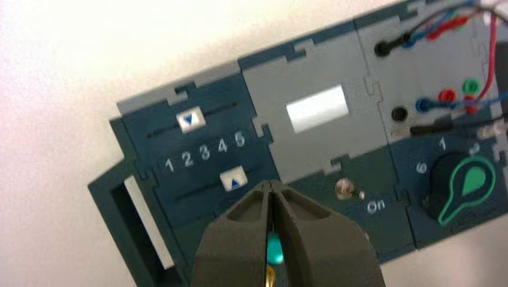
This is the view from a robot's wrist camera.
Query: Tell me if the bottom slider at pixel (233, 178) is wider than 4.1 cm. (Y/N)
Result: N
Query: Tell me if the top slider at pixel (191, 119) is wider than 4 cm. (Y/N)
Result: N
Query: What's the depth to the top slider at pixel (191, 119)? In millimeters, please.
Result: 190 mm
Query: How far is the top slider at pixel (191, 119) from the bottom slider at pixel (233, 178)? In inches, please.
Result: 2.2 in
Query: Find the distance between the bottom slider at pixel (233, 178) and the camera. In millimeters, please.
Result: 201 mm
